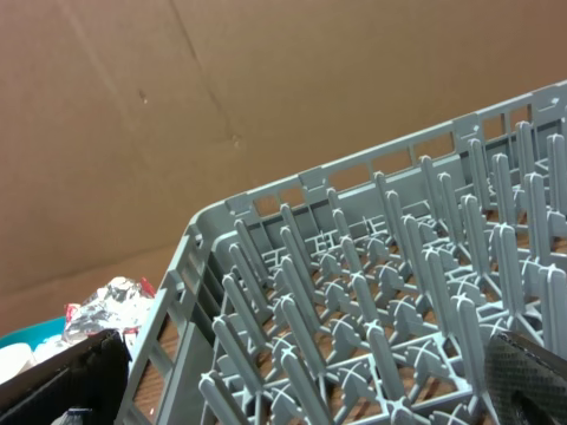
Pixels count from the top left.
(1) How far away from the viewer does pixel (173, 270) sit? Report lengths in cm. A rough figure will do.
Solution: approx. 35 centimetres
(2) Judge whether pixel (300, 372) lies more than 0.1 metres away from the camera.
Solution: yes
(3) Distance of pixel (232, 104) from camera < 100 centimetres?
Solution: yes
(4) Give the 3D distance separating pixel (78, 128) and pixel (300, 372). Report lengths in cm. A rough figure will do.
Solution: approx. 55 centimetres
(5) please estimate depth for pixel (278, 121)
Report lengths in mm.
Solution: approx. 578 millimetres
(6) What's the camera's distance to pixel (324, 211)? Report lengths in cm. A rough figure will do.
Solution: approx. 46 centimetres
